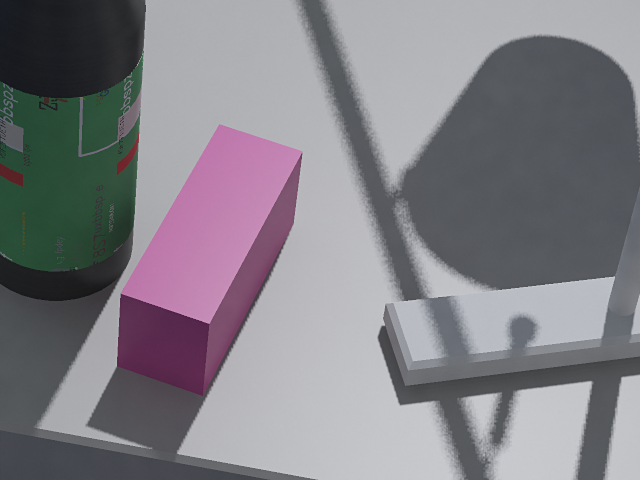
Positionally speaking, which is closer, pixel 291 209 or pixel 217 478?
pixel 217 478

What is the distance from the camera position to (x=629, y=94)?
0.924m

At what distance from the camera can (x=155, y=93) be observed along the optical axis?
900mm

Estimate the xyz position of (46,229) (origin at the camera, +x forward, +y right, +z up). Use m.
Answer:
(0.800, -0.090, 0.003)

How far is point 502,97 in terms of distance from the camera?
91.6 centimetres

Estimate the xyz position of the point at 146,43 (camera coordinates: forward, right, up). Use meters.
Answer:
(0.918, -0.066, 0.074)

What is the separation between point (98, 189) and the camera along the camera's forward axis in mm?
793

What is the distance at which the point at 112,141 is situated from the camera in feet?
2.562

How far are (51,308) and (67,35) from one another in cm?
11.9

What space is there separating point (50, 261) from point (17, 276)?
0.053 ft

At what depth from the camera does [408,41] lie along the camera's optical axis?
3.060 ft

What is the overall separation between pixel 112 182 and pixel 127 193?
0.59 inches

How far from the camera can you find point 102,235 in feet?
2.660

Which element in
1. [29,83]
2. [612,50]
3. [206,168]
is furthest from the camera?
[612,50]

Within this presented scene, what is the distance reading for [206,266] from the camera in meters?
0.794

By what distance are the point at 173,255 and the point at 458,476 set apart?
118mm

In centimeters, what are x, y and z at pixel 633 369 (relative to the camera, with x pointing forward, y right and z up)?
(82.9, 10.7, -4.4)

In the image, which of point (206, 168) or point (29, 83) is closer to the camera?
point (29, 83)

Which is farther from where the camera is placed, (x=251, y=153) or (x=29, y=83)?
(x=251, y=153)

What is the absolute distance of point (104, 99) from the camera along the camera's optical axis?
764 mm

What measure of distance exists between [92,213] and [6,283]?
48 mm

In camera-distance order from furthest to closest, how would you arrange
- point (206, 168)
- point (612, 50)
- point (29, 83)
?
point (612, 50) > point (206, 168) > point (29, 83)

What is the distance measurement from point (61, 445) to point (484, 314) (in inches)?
5.90
